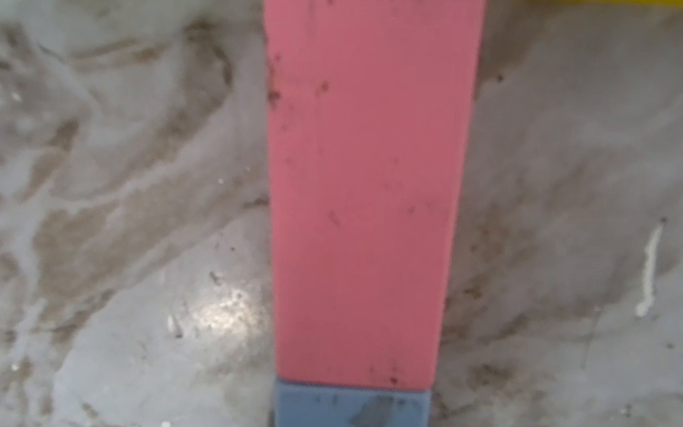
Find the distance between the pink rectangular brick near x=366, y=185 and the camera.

59 mm

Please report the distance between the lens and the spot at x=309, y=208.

60 mm

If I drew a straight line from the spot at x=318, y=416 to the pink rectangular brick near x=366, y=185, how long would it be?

42 mm

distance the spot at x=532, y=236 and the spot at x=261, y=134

54 mm

